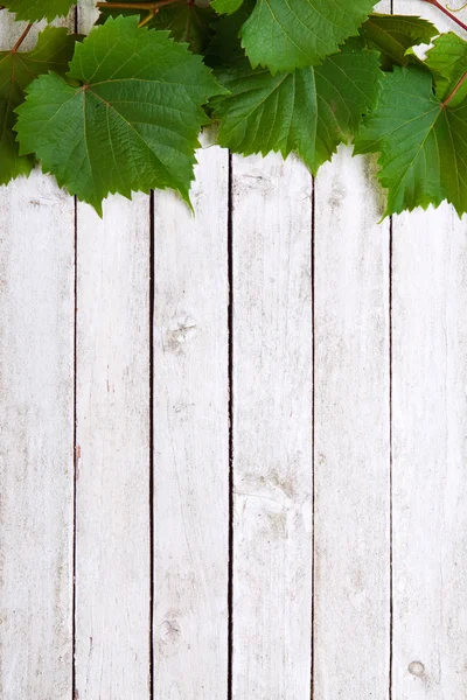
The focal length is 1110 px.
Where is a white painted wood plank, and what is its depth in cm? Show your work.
Location: (352, 438)
Edge pixels: (347, 148), (352, 699)
Size in the image = sqrt((352 - 347)**2 + (699 - 148)**2) = 551 px
Physical size ~ 39.2 cm
Distance = focal length * physical size / size in the image = 1110 * 39.2 / 551 = 79.0 cm
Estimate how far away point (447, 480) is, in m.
0.796
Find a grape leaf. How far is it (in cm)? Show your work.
Location: (119, 114)
Edge pixels: (40, 159), (203, 65)
Size in the image = sqrt((203 - 40)**2 + (159 - 65)**2) = 188 px
Physical size ~ 12.1 cm
Distance = focal length * physical size / size in the image = 1110 * 12.1 / 188 = 71.4 cm
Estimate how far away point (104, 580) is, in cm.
78.0
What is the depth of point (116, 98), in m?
0.717
